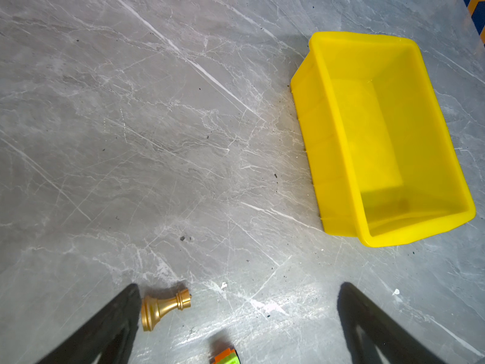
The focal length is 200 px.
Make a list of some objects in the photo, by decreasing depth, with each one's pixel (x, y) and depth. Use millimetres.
- yellow plastic bin: [386, 170]; 324 mm
- gold chess piece: [153, 309]; 190 mm

